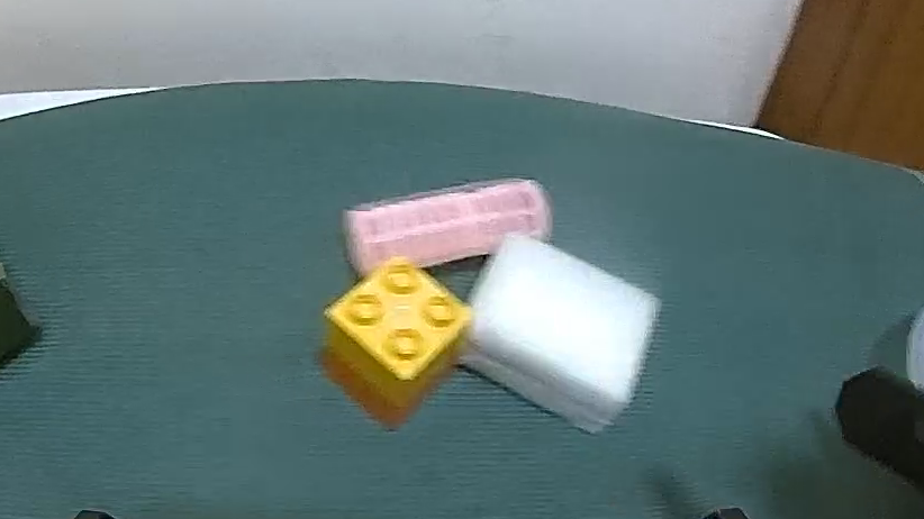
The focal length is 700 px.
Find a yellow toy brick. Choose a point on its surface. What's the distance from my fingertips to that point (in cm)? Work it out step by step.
Where the fingertips would meet: pixel (419, 500), depth ≈ 13.1 cm
Yellow toy brick: pixel (395, 335), depth ≈ 19.7 cm
Ahead = object depth − fingertip depth = 19.7 − 13.1 = 6.6 cm
Right of the fingertips ≈ -0.7 cm
Down from the fingertips ≈ -3.0 cm
Distance = √(ahead² + right² + down²) = √(6.6² + (-0.7)² + (-3.0)²) = 7.3 cm
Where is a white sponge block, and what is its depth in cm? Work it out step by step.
Pixel: (563, 330)
Opposite edges: (473, 292), (639, 372)
Span in the image = √((639 − 473)² + (372 − 292)²) = 184 px
Physical span ≈ 5.8 cm
Depth = focal length × physical span / span in the image = 700 × 5.8 / 184 = 22.1 cm
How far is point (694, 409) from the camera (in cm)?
23.2
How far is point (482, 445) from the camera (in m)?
0.213
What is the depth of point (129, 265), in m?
0.232
